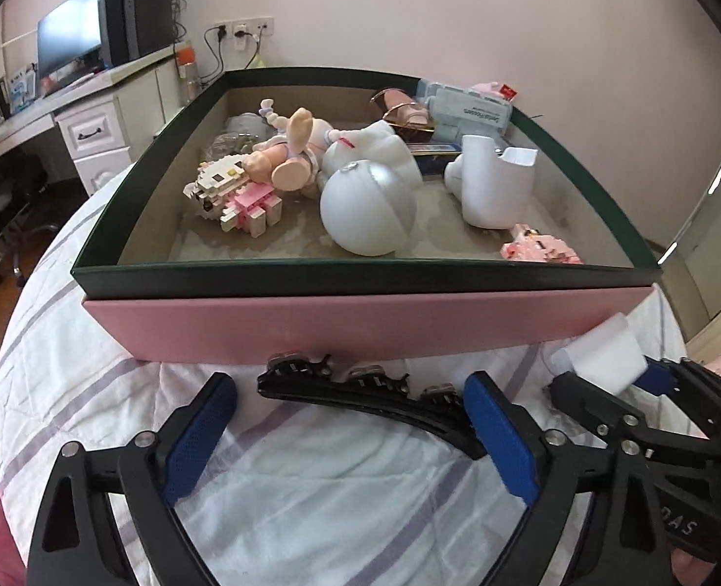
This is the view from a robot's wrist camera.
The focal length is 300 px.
Prompt: The spot at pixel (114, 131) is how far from the spot at pixel (173, 470) in cm? Return JSON.
Response: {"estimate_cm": 103.4}

Prompt: What is the distance between the camera and the spot at pixel (480, 380) in cm? Return JSON.
Response: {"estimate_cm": 10.1}

Prompt: I want to know how far the spot at pixel (114, 131) is from the camera. [cm] Return JSON.
Response: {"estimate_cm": 58.9}

Prompt: The spot at pixel (479, 477) and the spot at pixel (480, 380): distance in cm? Return JSON.
Response: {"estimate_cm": 4.2}

Prompt: Find the distance between the spot at pixel (436, 126) and the spot at pixel (218, 429). [cm] Return JSON.
Response: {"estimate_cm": 26.6}

Prompt: What depth does the camera see the spot at pixel (505, 326) at in cm? Return JSON.
Response: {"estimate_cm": 11.3}

Prompt: What's the z-distance of the spot at pixel (436, 126) from the camera in cm? Return JSON.
Response: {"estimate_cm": 23.0}

Prompt: Of the spot at pixel (218, 429) and the spot at pixel (173, 470), which sits deeper in the scene? Return JSON.
Response: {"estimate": "spot at pixel (218, 429)"}

